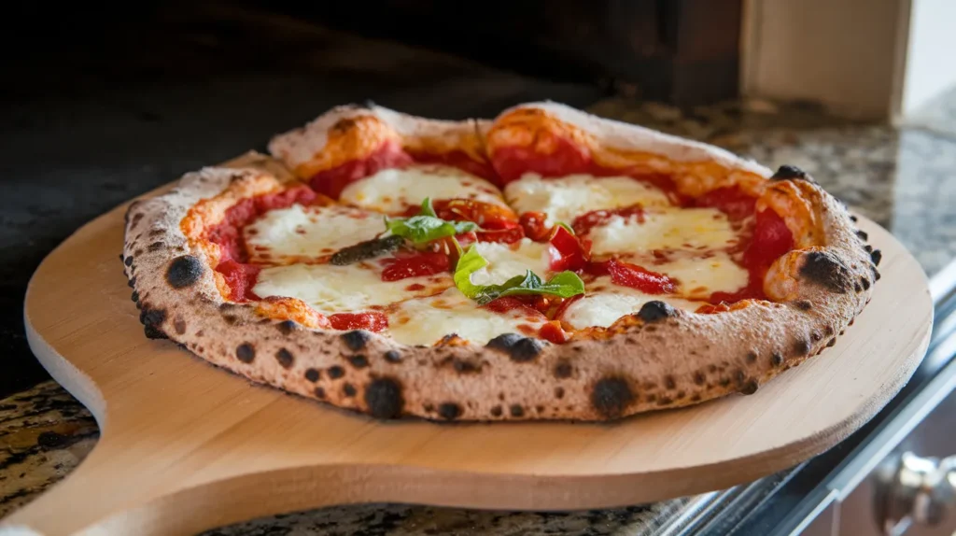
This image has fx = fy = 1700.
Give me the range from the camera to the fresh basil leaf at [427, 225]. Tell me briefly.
About 0.686 m.
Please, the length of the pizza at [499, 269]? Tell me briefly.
Roughly 0.295 m at its longest.
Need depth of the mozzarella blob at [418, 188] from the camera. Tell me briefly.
Estimated at 0.756 m.
